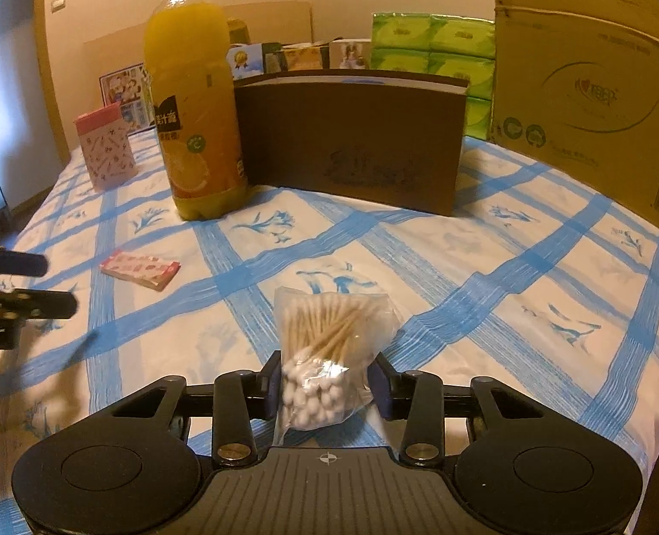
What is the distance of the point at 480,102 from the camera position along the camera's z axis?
0.492 m

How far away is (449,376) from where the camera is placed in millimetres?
155

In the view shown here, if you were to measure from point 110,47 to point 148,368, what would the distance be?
179.5 cm

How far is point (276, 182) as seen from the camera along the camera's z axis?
35.0 cm

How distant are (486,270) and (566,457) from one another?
19.3cm

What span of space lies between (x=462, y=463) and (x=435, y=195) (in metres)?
0.263

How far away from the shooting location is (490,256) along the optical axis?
0.236 m

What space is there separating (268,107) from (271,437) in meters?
0.291

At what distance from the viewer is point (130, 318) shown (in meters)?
0.198

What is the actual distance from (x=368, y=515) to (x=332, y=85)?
29.6 centimetres

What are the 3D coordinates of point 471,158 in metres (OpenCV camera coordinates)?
(0.210, -0.163, 0.424)

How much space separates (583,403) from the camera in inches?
4.90

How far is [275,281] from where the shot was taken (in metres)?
0.223

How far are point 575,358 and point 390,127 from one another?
9.10 inches

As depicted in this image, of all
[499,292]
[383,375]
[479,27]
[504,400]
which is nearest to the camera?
[504,400]

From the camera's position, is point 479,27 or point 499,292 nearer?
point 499,292

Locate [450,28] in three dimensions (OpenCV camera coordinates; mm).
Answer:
(227, -453, 448)

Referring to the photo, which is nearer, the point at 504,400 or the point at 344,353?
the point at 504,400

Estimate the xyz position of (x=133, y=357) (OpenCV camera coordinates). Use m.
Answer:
(-0.125, 0.056, 0.171)

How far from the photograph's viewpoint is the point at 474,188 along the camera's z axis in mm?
341

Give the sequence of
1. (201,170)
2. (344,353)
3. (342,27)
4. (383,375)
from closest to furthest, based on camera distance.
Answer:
(383,375), (344,353), (201,170), (342,27)

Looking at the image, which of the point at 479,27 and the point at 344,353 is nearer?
the point at 344,353

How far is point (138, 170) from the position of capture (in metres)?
0.469
